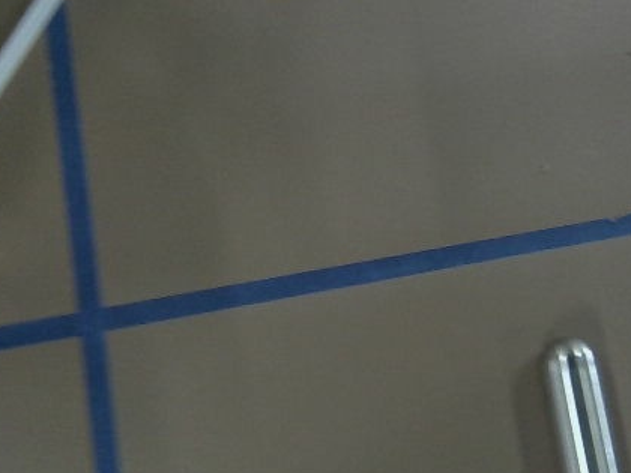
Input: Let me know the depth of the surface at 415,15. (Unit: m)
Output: 0.319 m
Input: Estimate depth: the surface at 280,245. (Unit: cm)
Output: 30.4 cm
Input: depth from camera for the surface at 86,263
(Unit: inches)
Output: 11.8 in
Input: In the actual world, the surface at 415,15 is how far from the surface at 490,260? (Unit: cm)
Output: 11.7 cm
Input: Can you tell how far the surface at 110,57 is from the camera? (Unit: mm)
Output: 308 mm
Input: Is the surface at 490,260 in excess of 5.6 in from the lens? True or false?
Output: true
